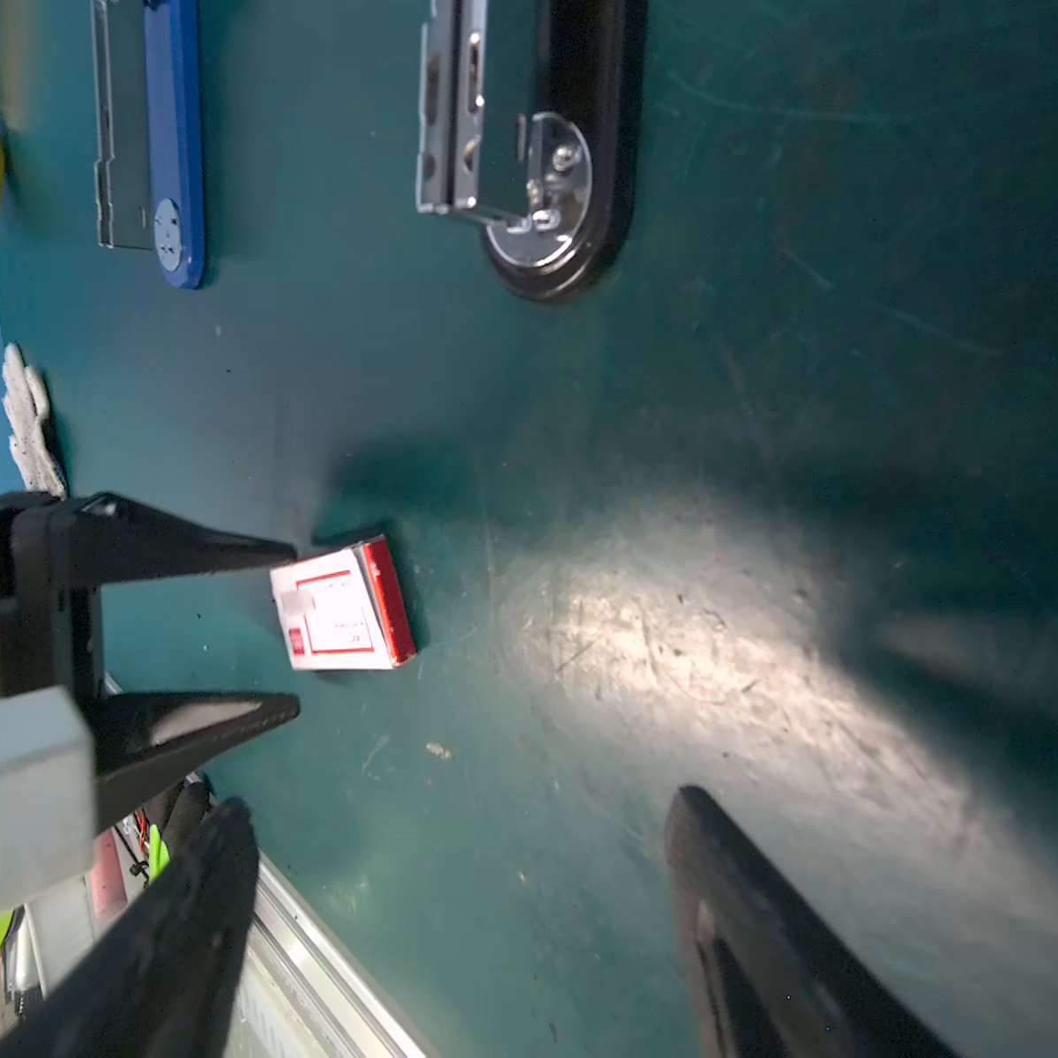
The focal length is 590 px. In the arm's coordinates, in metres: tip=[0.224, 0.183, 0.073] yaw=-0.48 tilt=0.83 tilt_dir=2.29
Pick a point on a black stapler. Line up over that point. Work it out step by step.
Black stapler: at (596, 138)
Where the gripper would land: (638, 675)
Offset right in the image ≈ -0.012 m
Offset up in the image ≈ 0.109 m
Image right, in the arm's axes = (cos(yaw), sin(yaw)) = (cos(-0.48), sin(-0.48)) = (0.887, -0.462)
Image up, in the arm's axes = (-sin(yaw), cos(yaw)) = (0.462, 0.887)
Move = offset right × image right + offset up × image up = -0.012 × (0.887, -0.462) + 0.109 × (0.462, 0.887) = (0.040, 0.102) m
Goal = tip + move = (0.224, 0.183) + (0.040, 0.102) = (0.264, 0.285) m
Length of the move = √(0.040² + 0.102²) = 0.110 m
Already lined up (within 0.02 m)? 0.110 ≥ 0.02, so no
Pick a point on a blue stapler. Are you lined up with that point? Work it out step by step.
Blue stapler: at (174, 138)
Where the gripper would land: (638, 675)
Offset right in the image ≈ -0.207 m
Offset up in the image ≈ 0.150 m
Image right, in the arm's axes = (cos(yaw), sin(yaw)) = (cos(-0.48), sin(-0.48)) = (0.887, -0.462)
Image up, in the arm's axes = (-sin(yaw), cos(yaw)) = (0.462, 0.887)
Move = offset right × image right + offset up × image up = -0.207 × (0.887, -0.462) + 0.150 × (0.462, 0.887) = (-0.114, 0.229) m
Goal = tip + move = (0.224, 0.183) + (-0.114, 0.229) = (0.110, 0.412) m
Length of the move = √((-0.114)² + 0.229²) = 0.256 m
Lined up (within 0.02 m)? 0.256 ≥ 0.02, so no
